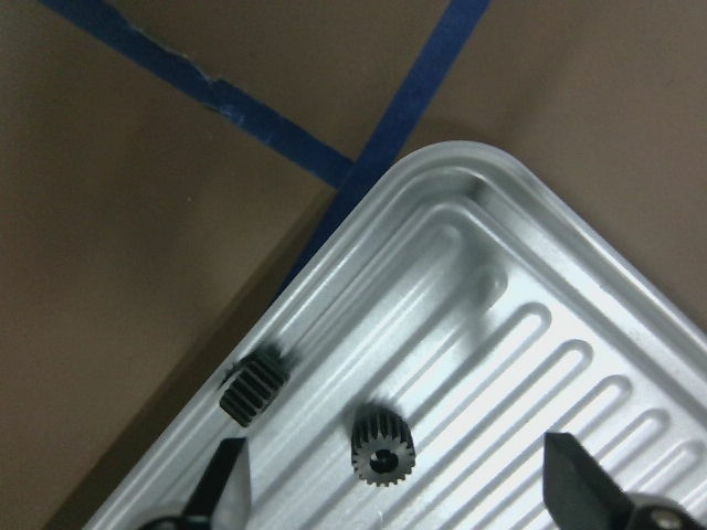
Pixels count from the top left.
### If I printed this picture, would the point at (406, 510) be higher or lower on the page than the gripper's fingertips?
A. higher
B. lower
B. lower

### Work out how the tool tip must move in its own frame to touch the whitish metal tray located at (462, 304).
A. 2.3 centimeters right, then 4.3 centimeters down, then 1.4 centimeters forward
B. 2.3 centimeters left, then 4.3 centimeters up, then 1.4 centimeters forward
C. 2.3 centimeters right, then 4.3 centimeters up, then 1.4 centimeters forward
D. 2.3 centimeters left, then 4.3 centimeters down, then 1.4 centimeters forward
C. 2.3 centimeters right, then 4.3 centimeters up, then 1.4 centimeters forward

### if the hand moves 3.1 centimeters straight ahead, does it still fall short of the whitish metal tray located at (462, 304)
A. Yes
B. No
B. No

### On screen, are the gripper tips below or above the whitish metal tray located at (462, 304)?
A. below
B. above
A. below

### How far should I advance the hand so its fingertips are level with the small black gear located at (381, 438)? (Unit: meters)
0.008 meters.

